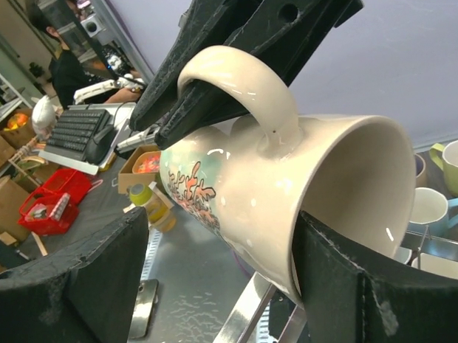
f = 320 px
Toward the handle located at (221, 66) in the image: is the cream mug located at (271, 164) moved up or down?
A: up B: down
A
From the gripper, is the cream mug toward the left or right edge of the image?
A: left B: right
B
